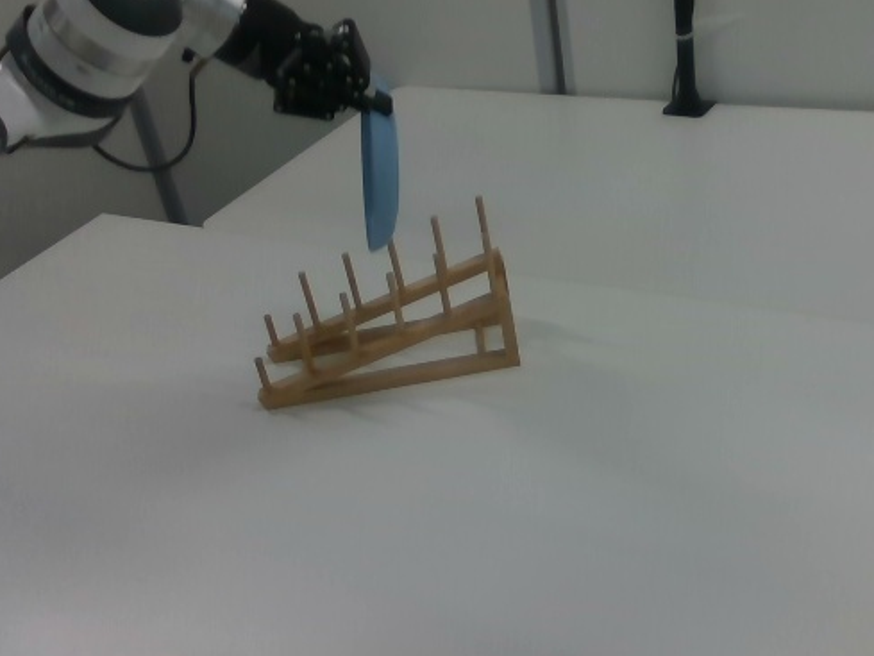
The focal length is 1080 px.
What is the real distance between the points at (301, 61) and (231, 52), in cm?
7.1
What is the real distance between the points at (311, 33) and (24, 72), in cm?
25.8
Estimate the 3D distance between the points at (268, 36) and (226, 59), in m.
0.05
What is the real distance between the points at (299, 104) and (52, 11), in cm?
27.4
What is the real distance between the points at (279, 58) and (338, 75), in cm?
6.7
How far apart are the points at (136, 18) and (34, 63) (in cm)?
9.7
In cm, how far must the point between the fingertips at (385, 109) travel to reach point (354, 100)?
3.6
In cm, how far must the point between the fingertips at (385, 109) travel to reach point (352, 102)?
3.7
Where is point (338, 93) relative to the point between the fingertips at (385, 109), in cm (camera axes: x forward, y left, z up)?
-3.3, 4.1, 0.9
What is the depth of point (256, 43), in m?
0.98
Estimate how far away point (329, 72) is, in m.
1.03
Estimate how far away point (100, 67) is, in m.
0.86
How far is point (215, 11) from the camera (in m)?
0.94
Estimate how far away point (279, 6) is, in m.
1.00
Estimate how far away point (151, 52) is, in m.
0.87
